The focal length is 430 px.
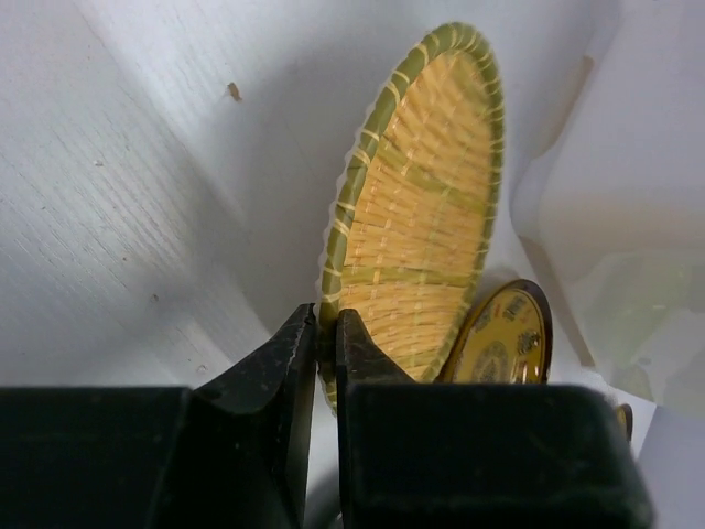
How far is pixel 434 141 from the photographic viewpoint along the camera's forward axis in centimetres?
18.4

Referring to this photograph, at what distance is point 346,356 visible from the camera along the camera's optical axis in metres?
0.098

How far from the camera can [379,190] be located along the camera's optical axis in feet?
0.573

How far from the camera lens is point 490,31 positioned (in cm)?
25.5

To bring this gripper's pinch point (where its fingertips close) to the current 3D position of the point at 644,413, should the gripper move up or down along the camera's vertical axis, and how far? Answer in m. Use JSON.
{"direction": "down", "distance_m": 0.219}

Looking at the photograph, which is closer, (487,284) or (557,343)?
(487,284)

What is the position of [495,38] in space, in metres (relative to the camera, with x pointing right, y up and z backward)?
(0.091, 0.140, -0.259)

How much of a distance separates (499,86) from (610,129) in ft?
0.455

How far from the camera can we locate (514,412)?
3.3cm

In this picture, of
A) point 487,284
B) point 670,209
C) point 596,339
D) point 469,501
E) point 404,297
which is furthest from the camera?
point 596,339

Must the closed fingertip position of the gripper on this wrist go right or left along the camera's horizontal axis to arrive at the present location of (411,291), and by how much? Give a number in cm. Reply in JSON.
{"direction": "right", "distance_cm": 3.8}

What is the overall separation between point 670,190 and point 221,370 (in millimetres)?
247

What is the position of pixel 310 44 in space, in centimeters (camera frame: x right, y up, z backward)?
(-1.4, 9.1, -17.4)

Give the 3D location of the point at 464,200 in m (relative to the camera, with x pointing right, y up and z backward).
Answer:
(0.062, 0.035, -0.222)

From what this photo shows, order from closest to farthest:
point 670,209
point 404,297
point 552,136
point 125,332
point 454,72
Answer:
point 125,332
point 454,72
point 404,297
point 670,209
point 552,136

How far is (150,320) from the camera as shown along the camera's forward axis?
0.484 feet

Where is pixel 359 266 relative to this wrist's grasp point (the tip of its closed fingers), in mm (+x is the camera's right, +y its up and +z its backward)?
(12, 18, -28)

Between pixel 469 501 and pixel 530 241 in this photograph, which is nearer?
pixel 469 501

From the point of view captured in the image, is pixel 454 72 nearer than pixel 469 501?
No

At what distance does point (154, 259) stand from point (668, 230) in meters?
0.251

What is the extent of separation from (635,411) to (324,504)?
631 millimetres

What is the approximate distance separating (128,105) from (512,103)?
0.239 metres

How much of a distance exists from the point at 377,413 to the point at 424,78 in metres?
0.153

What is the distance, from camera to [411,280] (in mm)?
210

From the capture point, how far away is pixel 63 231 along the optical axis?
0.127 meters

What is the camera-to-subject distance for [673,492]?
745 millimetres

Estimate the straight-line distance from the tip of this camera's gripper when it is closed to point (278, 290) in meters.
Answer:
0.039
